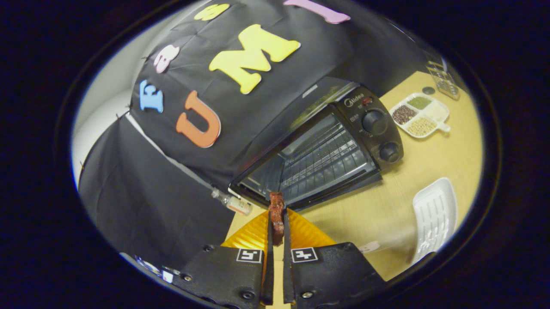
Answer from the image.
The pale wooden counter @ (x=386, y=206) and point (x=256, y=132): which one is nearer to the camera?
I'd say the pale wooden counter @ (x=386, y=206).
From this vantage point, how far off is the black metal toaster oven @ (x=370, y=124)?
Around 154 mm.
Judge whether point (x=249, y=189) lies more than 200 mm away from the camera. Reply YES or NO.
YES
